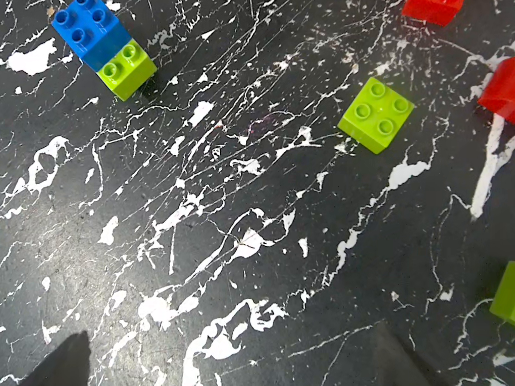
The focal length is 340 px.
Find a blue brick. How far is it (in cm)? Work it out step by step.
Location: (87, 25)
Edges: (71, 47), (110, 11)
Span in the image = sqrt((110 - 71)^2 + (47 - 11)^2) = 53 px
Physical span: about 3.0 cm
Depth = focal length * physical span / span in the image = 340 * 3.0 / 53 = 19.2 cm
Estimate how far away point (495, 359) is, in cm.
19.5
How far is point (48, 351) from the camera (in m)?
0.224
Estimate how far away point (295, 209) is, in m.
0.223
